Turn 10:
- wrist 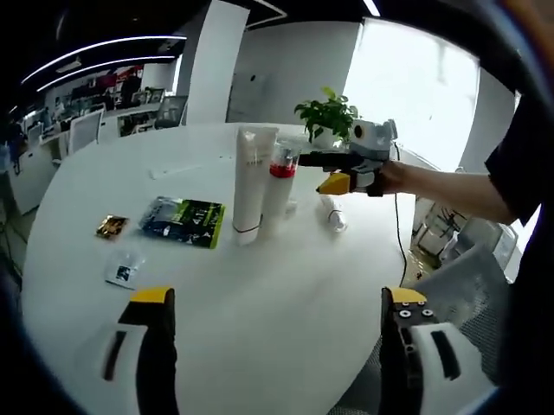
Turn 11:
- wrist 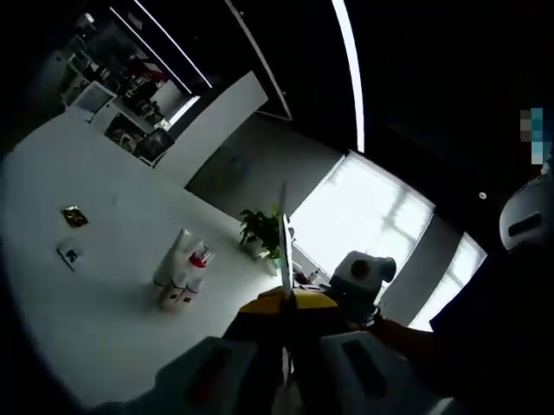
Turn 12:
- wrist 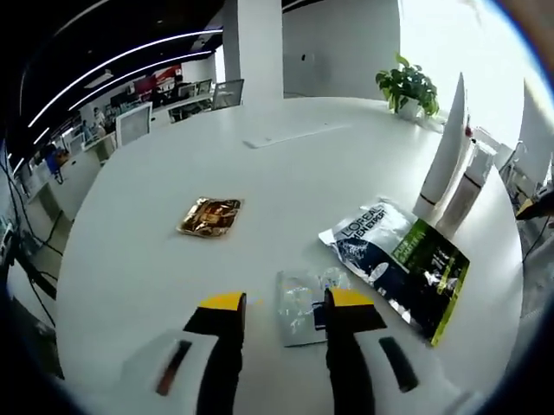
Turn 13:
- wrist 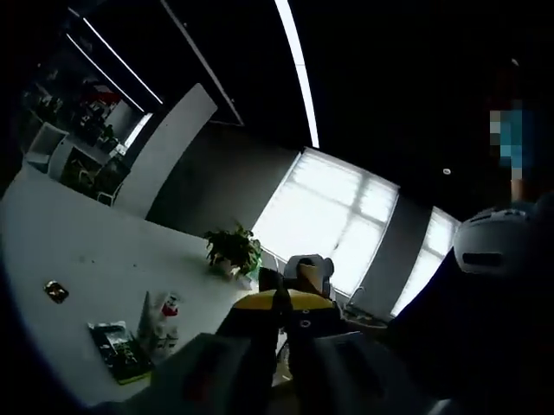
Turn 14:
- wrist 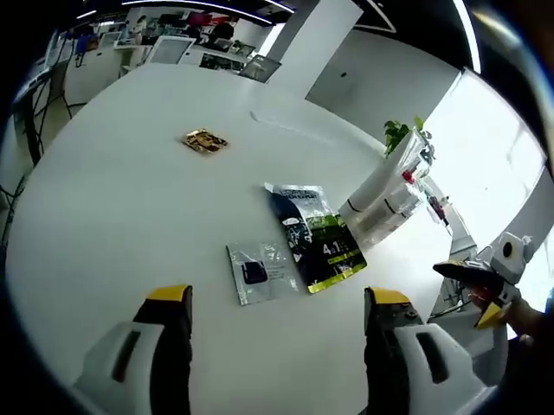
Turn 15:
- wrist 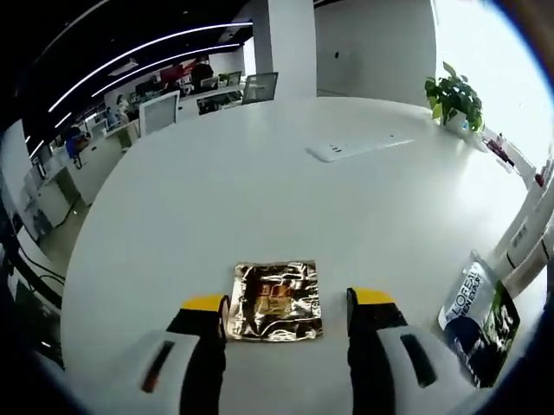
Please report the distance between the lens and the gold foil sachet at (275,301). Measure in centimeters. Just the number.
11.6
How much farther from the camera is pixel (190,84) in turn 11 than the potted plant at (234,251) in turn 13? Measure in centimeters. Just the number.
346.0
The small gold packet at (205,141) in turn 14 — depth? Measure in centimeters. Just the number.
26.3
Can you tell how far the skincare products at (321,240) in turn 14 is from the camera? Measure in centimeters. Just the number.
23.2
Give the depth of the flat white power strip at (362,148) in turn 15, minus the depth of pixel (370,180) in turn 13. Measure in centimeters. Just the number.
-225.9
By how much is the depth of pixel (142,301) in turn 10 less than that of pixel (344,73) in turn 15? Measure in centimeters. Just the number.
224.1
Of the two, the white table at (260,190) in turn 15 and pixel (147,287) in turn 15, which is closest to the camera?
pixel (147,287) in turn 15
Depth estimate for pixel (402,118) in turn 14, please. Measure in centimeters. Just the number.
193.0
